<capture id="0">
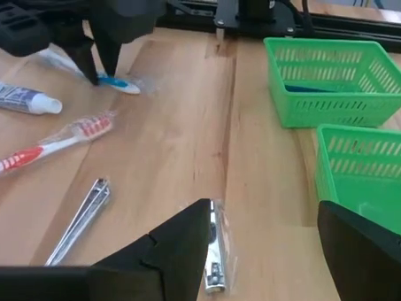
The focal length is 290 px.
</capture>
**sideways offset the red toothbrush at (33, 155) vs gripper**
0.20 m left

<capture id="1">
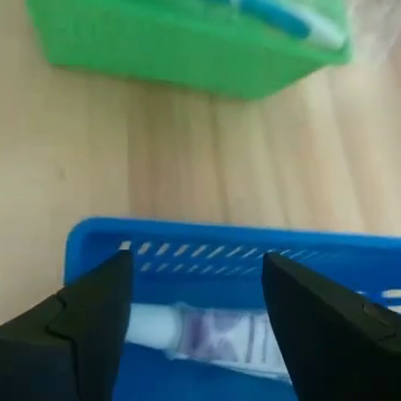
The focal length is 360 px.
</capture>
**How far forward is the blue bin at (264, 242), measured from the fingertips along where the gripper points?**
0.02 m

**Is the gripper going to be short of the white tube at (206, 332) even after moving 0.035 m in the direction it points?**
no

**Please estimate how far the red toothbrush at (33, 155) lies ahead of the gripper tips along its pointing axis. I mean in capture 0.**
0.15 m

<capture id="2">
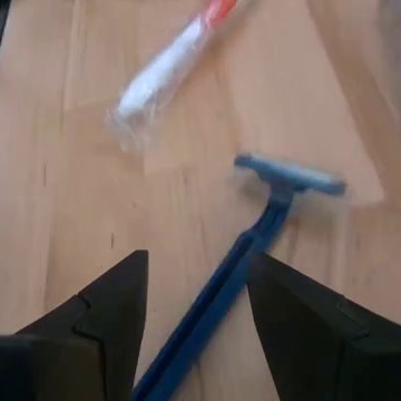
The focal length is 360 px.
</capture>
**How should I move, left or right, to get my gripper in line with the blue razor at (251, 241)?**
right

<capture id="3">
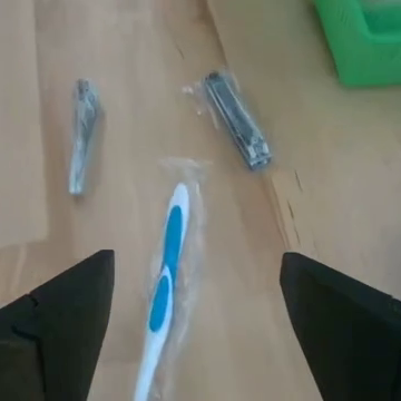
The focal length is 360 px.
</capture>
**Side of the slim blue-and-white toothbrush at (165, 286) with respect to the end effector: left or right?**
left

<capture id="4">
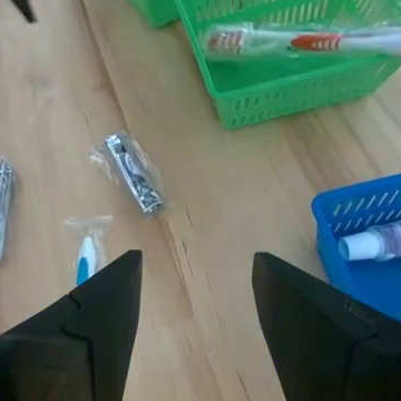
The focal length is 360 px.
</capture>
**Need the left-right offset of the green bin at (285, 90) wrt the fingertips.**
0.07 m right

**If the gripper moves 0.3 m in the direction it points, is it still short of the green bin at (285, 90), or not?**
no

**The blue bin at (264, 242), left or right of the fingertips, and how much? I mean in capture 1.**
0.02 m right

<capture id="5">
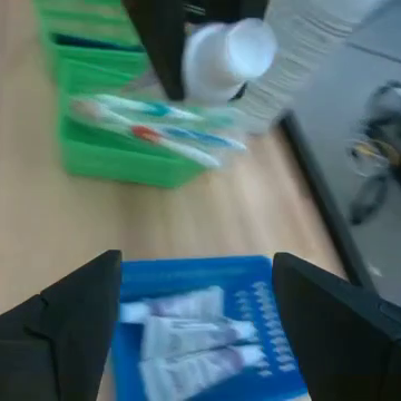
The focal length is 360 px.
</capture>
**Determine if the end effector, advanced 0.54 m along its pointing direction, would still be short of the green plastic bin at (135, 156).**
no

